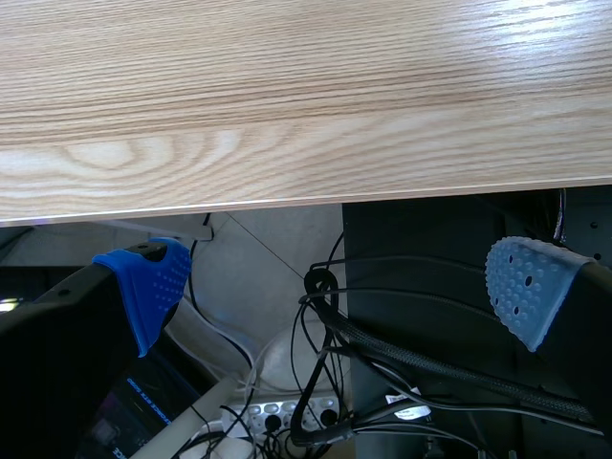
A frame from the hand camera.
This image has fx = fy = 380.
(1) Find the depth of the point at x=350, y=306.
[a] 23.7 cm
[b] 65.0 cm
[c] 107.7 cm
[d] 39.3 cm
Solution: [d]
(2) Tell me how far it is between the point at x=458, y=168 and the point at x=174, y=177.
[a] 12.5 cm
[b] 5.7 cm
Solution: [a]
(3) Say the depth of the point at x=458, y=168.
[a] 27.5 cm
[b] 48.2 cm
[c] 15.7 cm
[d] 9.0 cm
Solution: [c]
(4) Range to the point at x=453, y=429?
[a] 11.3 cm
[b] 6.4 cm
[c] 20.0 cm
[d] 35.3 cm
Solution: [d]
